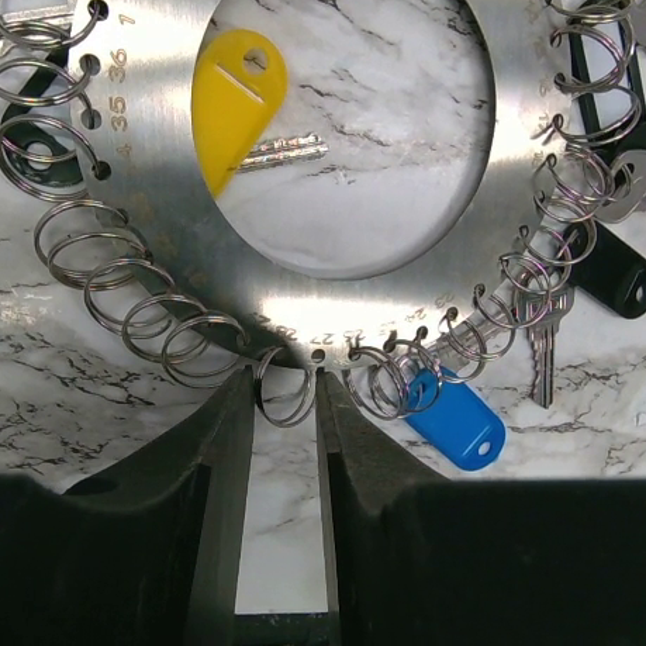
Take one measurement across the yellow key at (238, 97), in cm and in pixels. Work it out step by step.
Physical size: about 3.2 cm
Opposite edges: (215, 38), (266, 165)
Apparent size = sqrt((266 - 215)^2 + (165 - 38)^2) = 137 px
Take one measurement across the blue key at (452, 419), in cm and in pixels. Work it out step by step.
Physical size: about 2.3 cm
Opposite edges: (430, 444), (476, 393)
Apparent size = sqrt((476 - 430)^2 + (444 - 393)^2) = 69 px
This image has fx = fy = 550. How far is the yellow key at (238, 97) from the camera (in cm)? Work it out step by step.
Distance = focal length * physical size / apparent size = 550 * 3.2 / 137 = 12.8 cm
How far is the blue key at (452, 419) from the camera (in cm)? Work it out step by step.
Distance = focal length * physical size / apparent size = 550 * 2.3 / 69 = 18.3 cm
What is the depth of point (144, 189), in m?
0.131
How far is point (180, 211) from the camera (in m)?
0.135
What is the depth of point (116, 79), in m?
0.123
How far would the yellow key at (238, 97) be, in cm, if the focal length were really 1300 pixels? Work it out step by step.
Distance = focal length * physical size / apparent size = 1300 * 3.2 / 137 = 30.4 cm
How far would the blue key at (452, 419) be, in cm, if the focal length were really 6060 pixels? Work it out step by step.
Distance = focal length * physical size / apparent size = 6060 * 2.3 / 69 = 202.0 cm
